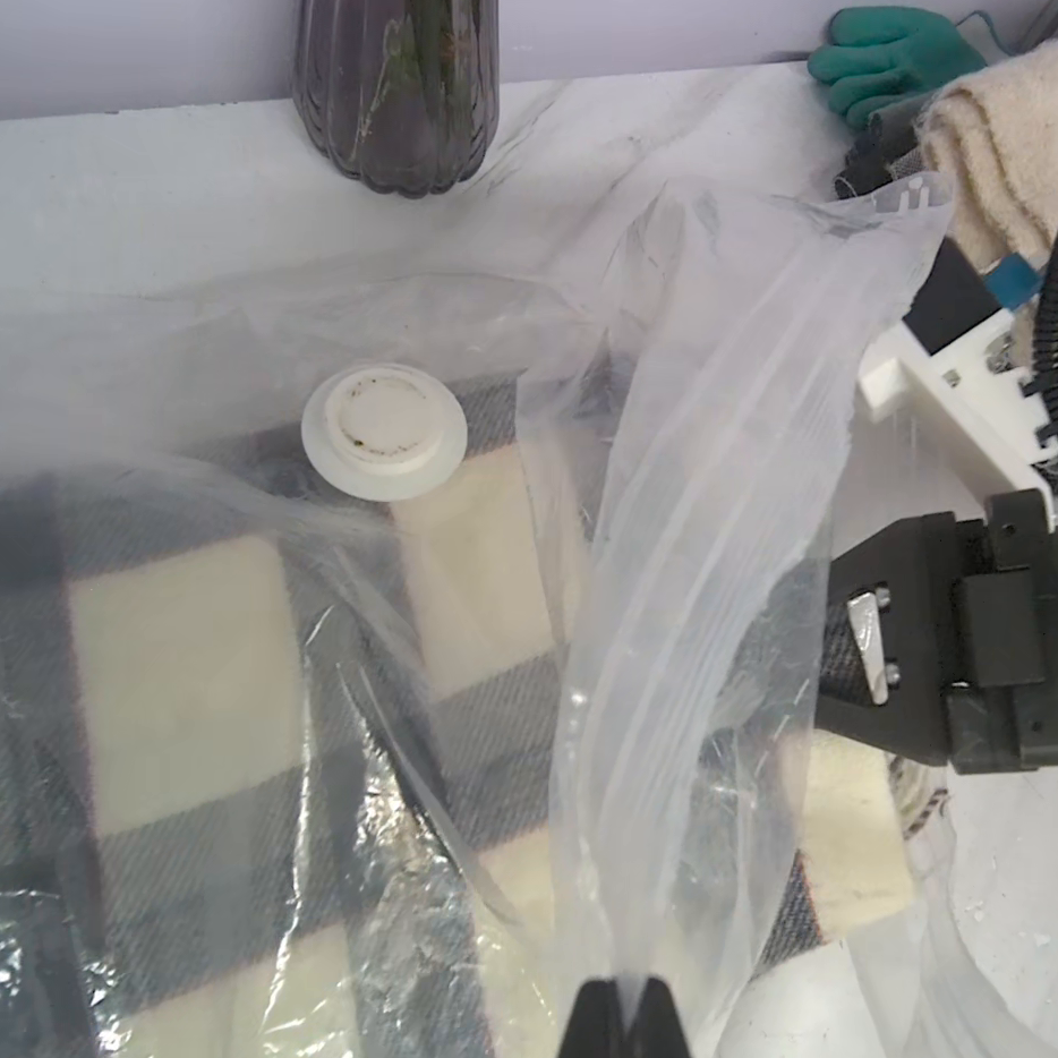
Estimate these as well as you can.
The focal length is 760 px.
**Question:** When swapping the green glove at (893,51) and the white valve cap at (380,424), which object travels toward the left of the frame: the white valve cap at (380,424) or the green glove at (893,51)?
**Answer:** the green glove

**Question:** Suppose a tracker confused the two and placed the green glove at (893,51) at the white valve cap at (380,424)'s location. In the image, is its error toward the left or right?
**Answer:** left

